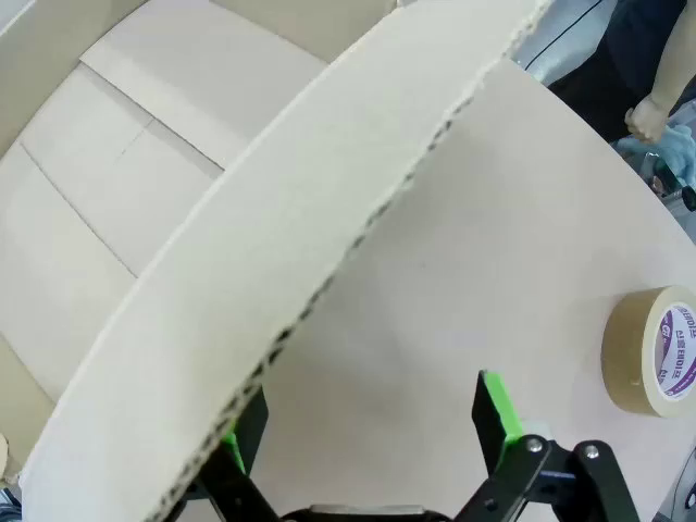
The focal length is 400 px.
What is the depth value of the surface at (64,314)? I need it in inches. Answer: 9.5 inches
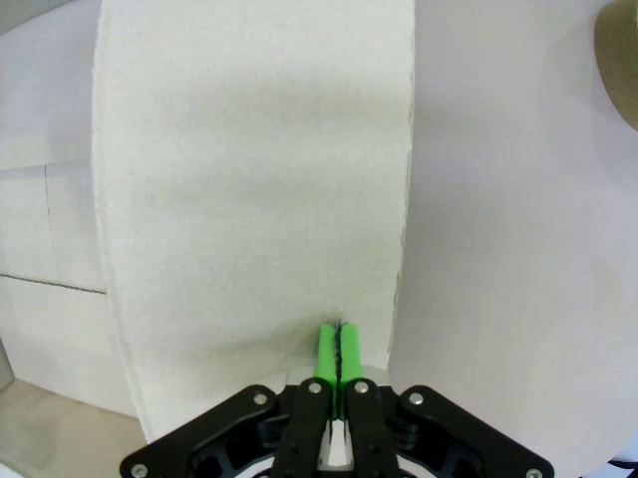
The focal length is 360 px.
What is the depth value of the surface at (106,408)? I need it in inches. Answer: 10.8 inches
